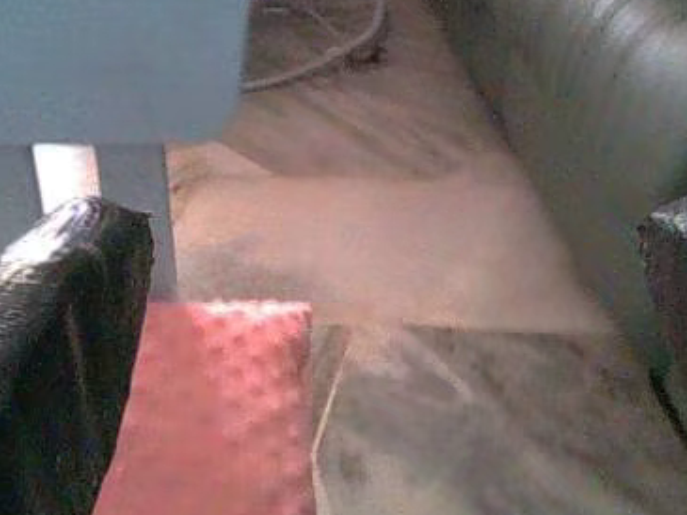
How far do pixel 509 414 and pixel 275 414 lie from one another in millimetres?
509

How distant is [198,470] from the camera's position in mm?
448

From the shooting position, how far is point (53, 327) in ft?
0.234

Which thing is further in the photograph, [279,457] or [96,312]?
[279,457]

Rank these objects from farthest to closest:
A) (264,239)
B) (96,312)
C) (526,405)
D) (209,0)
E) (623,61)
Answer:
(264,239)
(526,405)
(623,61)
(209,0)
(96,312)

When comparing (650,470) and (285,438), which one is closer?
(285,438)

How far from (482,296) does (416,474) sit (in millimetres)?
282

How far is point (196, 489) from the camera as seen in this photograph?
0.440 metres

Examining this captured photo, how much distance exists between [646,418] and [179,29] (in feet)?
2.392

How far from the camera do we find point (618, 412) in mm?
935

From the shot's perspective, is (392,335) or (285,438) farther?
(392,335)

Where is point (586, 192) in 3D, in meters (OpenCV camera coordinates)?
(0.286, -0.077, 0.899)

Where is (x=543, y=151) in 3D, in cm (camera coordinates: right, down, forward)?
(26.9, -14.4, 102.4)

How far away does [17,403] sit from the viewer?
0.065 m

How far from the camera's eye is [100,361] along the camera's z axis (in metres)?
0.084

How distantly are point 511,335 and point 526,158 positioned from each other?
277mm

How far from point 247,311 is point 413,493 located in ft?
1.325

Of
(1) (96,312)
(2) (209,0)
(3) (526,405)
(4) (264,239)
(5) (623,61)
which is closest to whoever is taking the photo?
(1) (96,312)

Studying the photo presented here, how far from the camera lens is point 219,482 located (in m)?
0.446

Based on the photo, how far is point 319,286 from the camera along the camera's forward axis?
1067 millimetres

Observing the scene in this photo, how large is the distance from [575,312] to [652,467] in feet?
0.729

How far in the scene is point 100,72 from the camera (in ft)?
1.595

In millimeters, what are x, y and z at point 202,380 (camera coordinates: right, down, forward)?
(-88, 76, 489)
